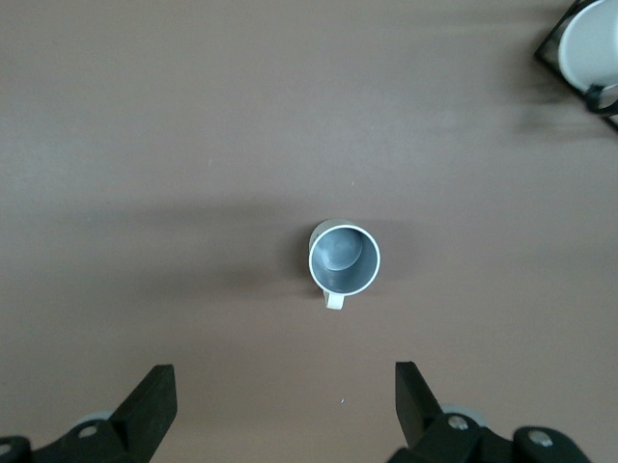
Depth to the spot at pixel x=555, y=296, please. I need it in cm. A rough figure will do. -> 54 centimetres
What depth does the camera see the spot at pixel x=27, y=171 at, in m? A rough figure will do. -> 0.49 metres
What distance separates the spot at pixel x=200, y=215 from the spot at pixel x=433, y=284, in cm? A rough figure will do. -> 34 centimetres
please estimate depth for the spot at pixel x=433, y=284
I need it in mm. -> 530 millimetres
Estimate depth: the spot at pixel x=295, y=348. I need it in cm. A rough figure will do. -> 54 centimetres
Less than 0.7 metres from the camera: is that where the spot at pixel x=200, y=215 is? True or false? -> true
